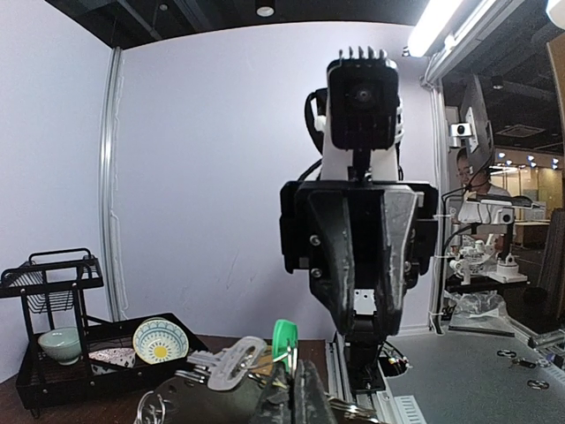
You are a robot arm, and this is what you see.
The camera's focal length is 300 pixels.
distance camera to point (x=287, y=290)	0.818 m
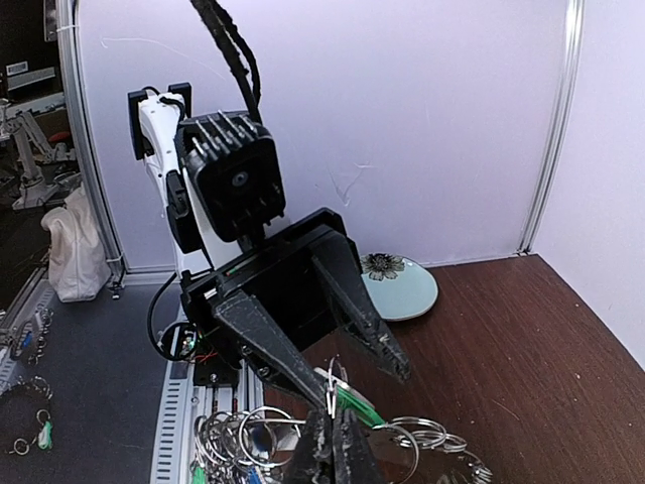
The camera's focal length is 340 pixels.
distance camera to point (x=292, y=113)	0.589 m
